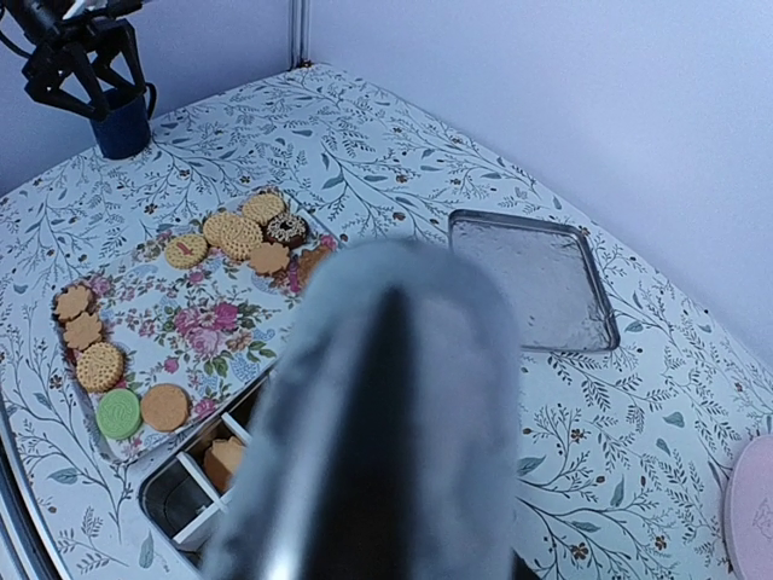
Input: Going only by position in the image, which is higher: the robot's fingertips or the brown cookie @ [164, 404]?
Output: The brown cookie @ [164, 404]
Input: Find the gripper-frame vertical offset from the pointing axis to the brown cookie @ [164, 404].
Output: Down by 12.3 cm
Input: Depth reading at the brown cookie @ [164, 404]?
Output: ~29.3 cm
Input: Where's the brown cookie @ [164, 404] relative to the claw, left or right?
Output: Left
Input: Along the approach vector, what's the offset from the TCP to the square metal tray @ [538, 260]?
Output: ~36.5 cm
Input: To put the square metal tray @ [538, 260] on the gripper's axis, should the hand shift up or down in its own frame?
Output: Down
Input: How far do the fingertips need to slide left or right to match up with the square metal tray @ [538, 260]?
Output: Right by 17.5 cm
